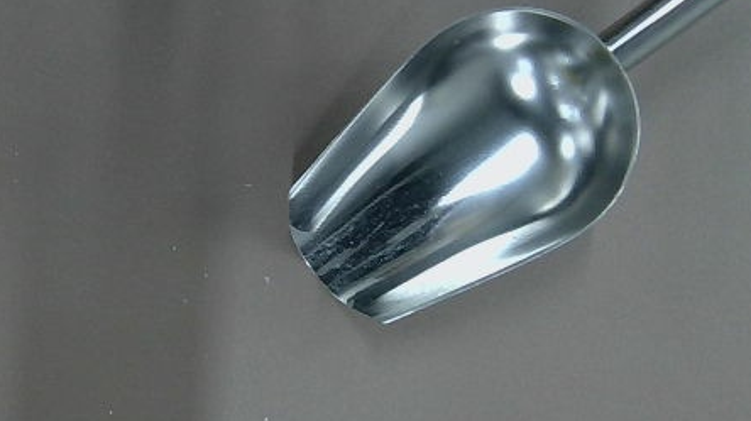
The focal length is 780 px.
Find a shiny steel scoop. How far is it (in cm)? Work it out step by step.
Pixel: (474, 166)
Opposite edges: (533, 9), (618, 193)
Size in pixels = √((618 - 533)² + (193 - 9)²) = 203 px
Actual size ≈ 8.0 cm
Depth = focal length × actual size / size in pixels = 780 × 8.0 / 203 = 30.7 cm
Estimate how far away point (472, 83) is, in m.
0.319
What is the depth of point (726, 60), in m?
0.343
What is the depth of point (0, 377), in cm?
35.5
